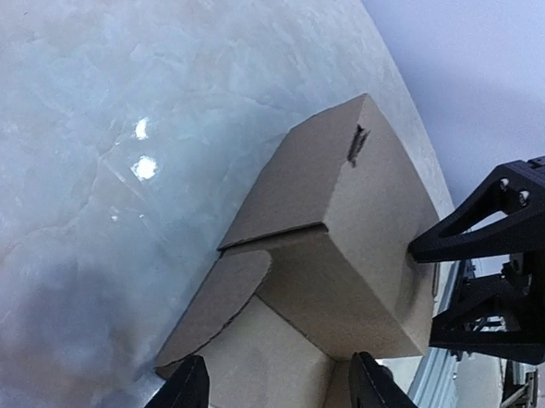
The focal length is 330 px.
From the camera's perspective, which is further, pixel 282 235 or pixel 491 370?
pixel 491 370

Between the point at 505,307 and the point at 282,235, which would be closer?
the point at 282,235

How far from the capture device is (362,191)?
0.435 feet

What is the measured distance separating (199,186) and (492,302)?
0.616 ft

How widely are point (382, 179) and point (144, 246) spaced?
0.111 meters

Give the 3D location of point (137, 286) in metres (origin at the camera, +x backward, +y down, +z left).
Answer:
(-0.118, 0.032, 0.053)

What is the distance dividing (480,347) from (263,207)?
0.142 m

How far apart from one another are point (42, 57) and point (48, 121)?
32mm

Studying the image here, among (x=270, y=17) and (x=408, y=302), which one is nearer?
(x=408, y=302)

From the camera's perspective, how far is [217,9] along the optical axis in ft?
0.637

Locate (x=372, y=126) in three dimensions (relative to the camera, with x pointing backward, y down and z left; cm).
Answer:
(-15.9, -4.0, -5.1)

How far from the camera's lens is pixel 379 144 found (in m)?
0.159

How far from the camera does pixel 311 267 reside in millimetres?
123

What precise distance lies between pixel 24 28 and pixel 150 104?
0.074 meters

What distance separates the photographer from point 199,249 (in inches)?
5.63

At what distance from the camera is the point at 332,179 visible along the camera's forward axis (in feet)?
0.409

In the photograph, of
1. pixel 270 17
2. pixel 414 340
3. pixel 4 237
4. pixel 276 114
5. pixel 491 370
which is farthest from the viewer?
pixel 491 370

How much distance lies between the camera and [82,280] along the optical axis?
10.3 centimetres

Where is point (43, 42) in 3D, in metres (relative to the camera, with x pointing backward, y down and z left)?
(-0.107, -0.072, 0.101)

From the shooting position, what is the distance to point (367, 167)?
14.2 centimetres

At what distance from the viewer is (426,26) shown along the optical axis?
46.7cm

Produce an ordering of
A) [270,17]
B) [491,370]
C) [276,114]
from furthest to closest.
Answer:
[491,370]
[270,17]
[276,114]

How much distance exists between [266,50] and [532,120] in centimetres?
50.2
